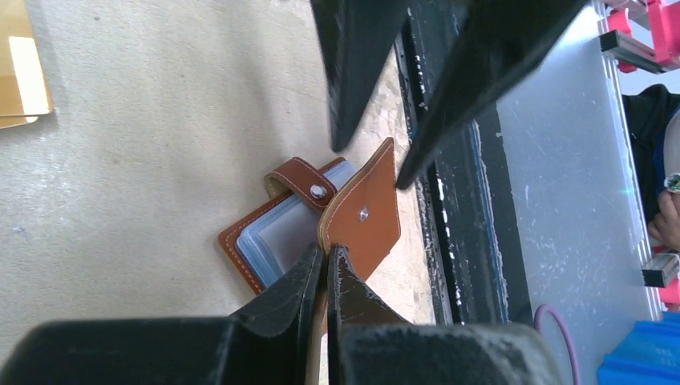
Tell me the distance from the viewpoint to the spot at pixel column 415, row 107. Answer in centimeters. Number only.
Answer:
29.5
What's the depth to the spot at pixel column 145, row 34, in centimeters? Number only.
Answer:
17.3
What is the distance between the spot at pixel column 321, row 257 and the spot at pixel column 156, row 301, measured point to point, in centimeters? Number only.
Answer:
9.2
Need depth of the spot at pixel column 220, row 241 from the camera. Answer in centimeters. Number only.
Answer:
17.9
